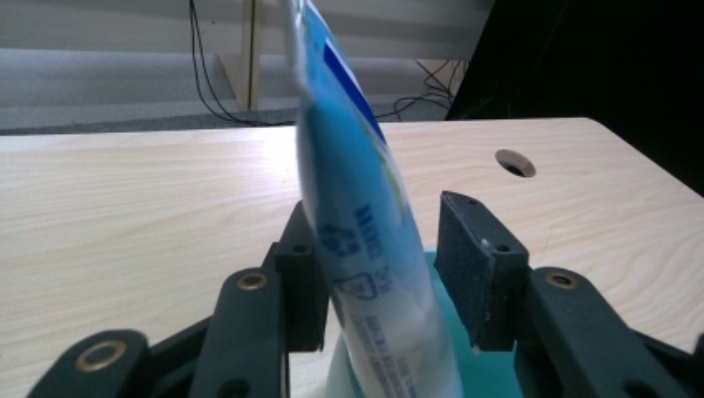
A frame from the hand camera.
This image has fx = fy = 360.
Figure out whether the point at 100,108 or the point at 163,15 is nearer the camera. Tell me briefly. Closer: the point at 163,15
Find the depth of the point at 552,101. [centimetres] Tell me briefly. Roughly 131.8 cm from the viewpoint.
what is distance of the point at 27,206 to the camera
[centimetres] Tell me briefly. Estimated at 23.6 cm.
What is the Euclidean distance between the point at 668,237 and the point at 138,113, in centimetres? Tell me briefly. Roughly 151.5 cm in a straight line.
